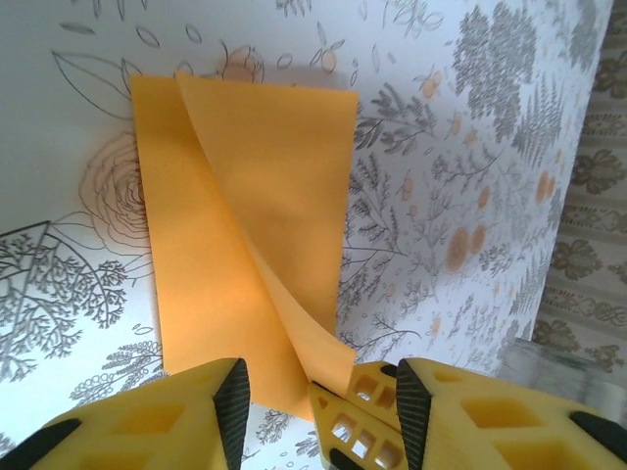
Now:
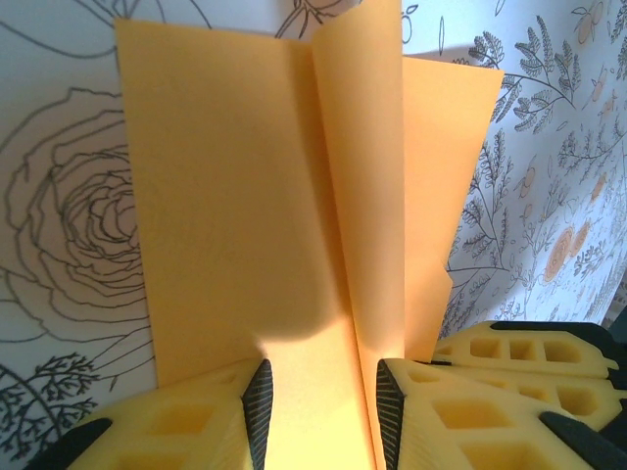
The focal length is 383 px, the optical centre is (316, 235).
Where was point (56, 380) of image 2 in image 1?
[107, 274]
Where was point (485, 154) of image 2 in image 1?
[363, 167]
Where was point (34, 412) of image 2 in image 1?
[97, 290]
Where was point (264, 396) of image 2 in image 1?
on the gripper
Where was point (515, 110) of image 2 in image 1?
[382, 140]
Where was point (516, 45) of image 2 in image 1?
[372, 101]
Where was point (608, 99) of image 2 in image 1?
[469, 132]
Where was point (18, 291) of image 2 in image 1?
[95, 223]
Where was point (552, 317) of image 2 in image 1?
[468, 306]
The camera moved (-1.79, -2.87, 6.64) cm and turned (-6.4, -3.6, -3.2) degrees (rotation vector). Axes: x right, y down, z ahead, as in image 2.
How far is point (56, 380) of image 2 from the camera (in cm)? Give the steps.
In image 1: (107, 274)
Lens distortion: small
Corrected for the turn = (107, 274) rotated by (6.4, 3.6, 3.2) degrees = (137, 220)
Shift in y = 220 - 380 = -160 px
Pixels from centre = 220 - 235 = -15 px
Depth = (focal length * move down - pixels from centre * move ahead) / shift = (383 * (-2.87) - (-15) * 6.64) / (-160) = (-1099.21 - (-99.6)) / (-160) = -999.61 / (-160) = 6.2 cm
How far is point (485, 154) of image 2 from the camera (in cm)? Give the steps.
In image 1: (363, 167)
Lens distortion: small
Corrected for the turn = (363, 167) rotated by (6.4, 3.6, 3.2) degrees = (394, 124)
Shift in x = 394 - 485 = -91 px
Pixels from centre = 394 - 316 = 78 px
Depth = (focal length * move right - pixels from centre * move ahead) / shift = (383 * (-1.79) - 78 * 6.64) / (-91) = (-685.57 - 517.92) / (-91) = -1203.49 / (-91) = 13.2 cm
